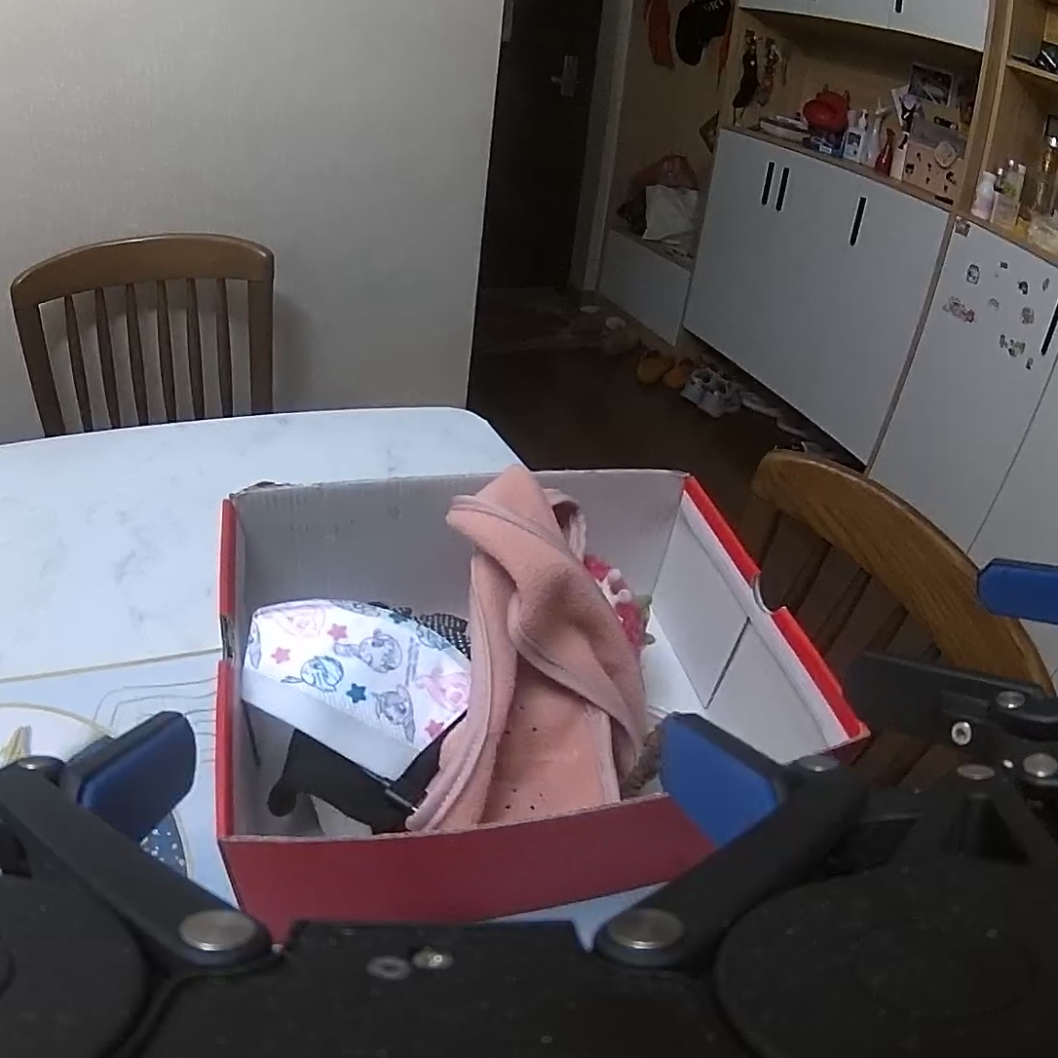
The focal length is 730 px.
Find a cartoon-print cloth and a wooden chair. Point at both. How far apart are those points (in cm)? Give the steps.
Cartoon-print cloth: at (354, 658), depth ≈ 31.7 cm
Wooden chair: at (149, 326), depth ≈ 114.6 cm
Difference in the image plane ≈ 63.6 cm
Depth difference = 114.6 − 31.7 = 82.9 cm
Distance = √(difference in the image plane² + depth difference²) = √(63.6² + 82.9²) = 104.5 cm
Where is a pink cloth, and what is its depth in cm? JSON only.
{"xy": [548, 667], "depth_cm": 32.9}
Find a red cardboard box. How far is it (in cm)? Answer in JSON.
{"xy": [451, 872], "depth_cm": 25.0}
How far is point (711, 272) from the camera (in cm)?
228.7
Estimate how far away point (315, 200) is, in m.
1.145
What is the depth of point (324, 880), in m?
0.240
